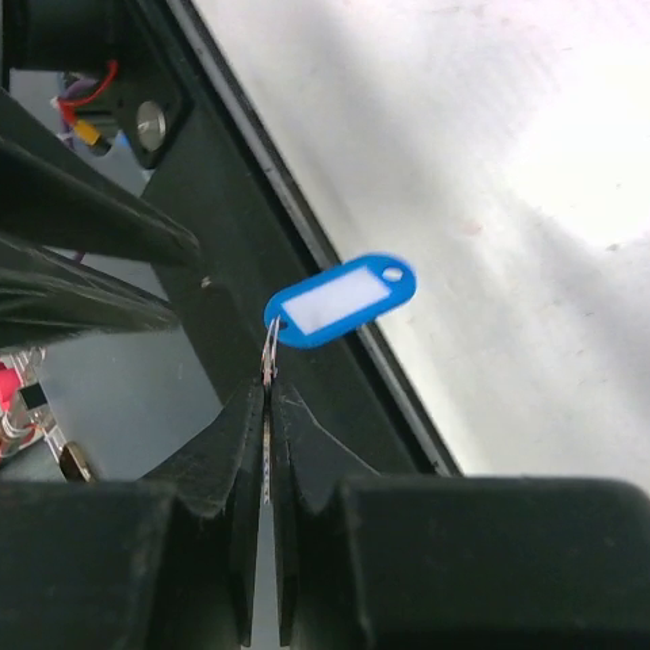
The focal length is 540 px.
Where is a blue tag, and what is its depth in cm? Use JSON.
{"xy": [317, 310], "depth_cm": 15.6}
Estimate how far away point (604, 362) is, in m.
0.19
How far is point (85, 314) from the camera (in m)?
0.16
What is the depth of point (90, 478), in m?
0.61
